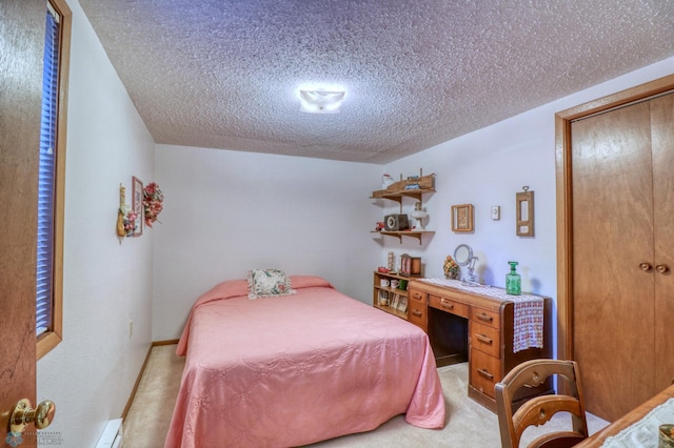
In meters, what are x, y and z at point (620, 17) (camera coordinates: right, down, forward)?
(1.29, -0.94, 1.41)

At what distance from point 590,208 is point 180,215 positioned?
12.5 ft

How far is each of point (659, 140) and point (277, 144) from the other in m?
3.12

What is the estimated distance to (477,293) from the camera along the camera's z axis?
2.46 meters

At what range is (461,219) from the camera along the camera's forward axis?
3139 millimetres

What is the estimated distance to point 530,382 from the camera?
1.06 metres

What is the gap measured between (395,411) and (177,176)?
3.22m

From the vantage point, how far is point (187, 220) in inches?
141

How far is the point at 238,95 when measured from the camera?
226 cm

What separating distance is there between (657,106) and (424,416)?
2385 mm

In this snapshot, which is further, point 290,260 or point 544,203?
point 290,260

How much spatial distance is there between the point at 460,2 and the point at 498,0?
16 centimetres

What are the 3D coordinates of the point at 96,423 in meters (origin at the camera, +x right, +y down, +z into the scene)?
(-1.19, 0.99, 1.53)

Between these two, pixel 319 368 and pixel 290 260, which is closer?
pixel 319 368

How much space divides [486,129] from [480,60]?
1.28m

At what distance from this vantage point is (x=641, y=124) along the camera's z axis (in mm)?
1915

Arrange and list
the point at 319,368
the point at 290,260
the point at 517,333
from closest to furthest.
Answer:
the point at 319,368 → the point at 517,333 → the point at 290,260

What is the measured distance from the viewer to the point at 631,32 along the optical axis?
4.99 feet

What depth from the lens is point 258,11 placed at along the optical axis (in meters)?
1.38

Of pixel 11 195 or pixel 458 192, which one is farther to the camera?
pixel 458 192

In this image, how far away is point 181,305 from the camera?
3.54m

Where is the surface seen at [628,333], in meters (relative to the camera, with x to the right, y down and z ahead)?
(1.84, 0.70, 1.96)

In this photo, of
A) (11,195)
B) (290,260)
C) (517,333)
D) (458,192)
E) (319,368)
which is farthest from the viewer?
(290,260)
